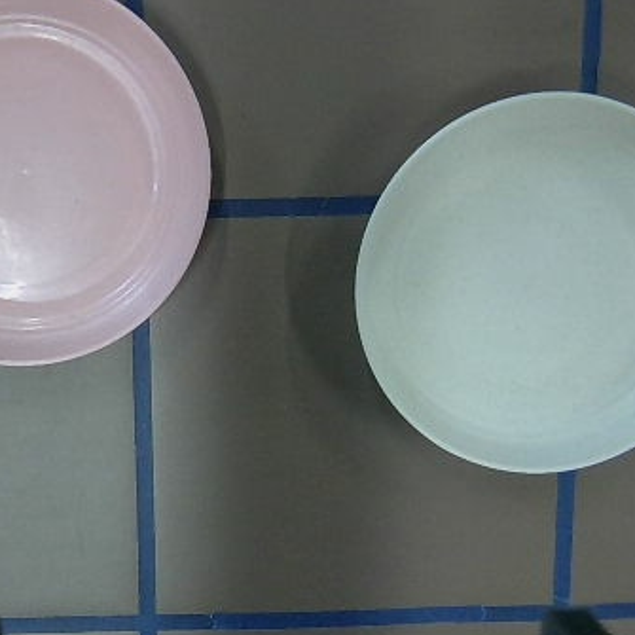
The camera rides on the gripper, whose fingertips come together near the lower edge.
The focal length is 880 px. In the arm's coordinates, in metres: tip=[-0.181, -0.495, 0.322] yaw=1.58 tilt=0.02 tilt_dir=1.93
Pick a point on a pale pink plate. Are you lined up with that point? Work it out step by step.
Pale pink plate: pixel (14, 152)
Where the gripper would land: (215, 356)
Offset right in the image ≈ -0.106 m
Offset up in the image ≈ 0.114 m
Image right, in the arm's axes = (cos(yaw), sin(yaw)) = (cos(1.58), sin(1.58)) = (-0.009, 1.000)
Image up, in the arm's axes = (-sin(yaw), cos(yaw)) = (-1.000, -0.009)
Move = offset right × image right + offset up × image up = -0.106 × (-0.009, 1.000) + 0.114 × (-1.000, -0.009) = (-0.113, -0.107) m
Target = tip + move = (-0.181, -0.495) + (-0.113, -0.107) = (-0.294, -0.602) m
Distance to move = √((-0.113)² + (-0.107)²) = 0.156 m
Lined up (within 0.02 m)? 0.156 ≥ 0.02, so no
